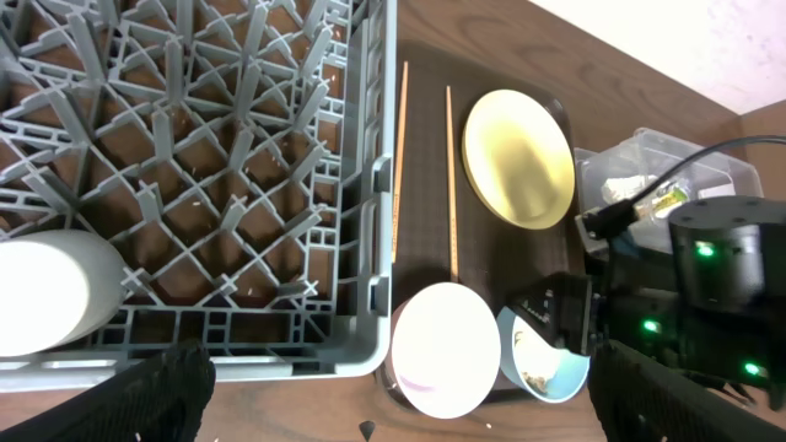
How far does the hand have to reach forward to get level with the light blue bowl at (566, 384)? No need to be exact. About 25 centimetres.
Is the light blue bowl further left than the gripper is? No.
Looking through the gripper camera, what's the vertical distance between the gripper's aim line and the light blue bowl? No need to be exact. 29 centimetres down.
